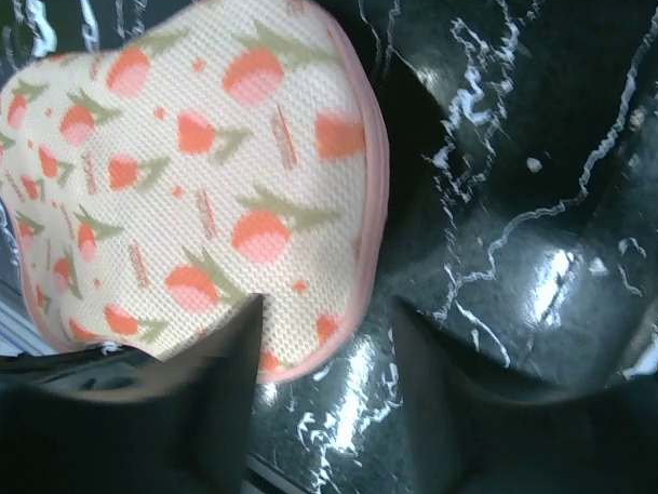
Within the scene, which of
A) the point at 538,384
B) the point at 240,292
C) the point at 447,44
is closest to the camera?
the point at 538,384

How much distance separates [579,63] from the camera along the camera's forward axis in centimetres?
14.6

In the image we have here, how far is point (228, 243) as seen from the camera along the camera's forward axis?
0.18 m

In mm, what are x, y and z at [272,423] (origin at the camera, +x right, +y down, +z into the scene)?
(-43, 135, 322)

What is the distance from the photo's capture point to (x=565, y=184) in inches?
6.39

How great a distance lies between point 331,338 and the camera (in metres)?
0.18

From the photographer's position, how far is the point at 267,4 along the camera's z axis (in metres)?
0.17

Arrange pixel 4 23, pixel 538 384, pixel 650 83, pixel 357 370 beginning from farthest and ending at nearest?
pixel 4 23, pixel 357 370, pixel 650 83, pixel 538 384

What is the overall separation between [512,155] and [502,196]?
1.7 cm

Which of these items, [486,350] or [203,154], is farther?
[486,350]

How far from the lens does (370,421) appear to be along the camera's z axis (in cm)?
26.7

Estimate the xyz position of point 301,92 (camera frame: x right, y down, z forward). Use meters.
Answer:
(-0.010, -0.057, 0.157)

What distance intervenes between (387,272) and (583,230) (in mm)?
91

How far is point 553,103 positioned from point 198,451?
0.16 meters

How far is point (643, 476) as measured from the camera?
0.107ft

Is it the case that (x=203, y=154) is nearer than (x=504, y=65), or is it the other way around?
(x=504, y=65)

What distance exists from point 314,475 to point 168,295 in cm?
19.9

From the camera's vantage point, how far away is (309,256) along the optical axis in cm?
16.9

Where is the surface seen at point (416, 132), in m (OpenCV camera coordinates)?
(0.038, -0.050, 0.184)

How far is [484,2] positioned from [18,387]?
17.7 cm

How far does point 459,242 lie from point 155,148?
0.14m

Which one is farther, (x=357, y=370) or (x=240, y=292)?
(x=357, y=370)

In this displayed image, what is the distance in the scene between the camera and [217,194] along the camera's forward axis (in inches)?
7.13
